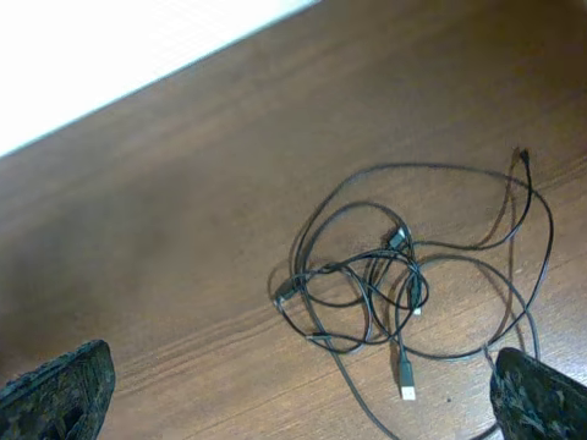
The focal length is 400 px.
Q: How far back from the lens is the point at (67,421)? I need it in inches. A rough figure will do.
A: 3 in.
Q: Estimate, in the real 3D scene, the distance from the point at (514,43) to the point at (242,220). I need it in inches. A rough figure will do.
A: 17 in.
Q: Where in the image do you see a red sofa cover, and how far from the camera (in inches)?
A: Not visible.
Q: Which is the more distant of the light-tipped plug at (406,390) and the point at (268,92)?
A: The point at (268,92).
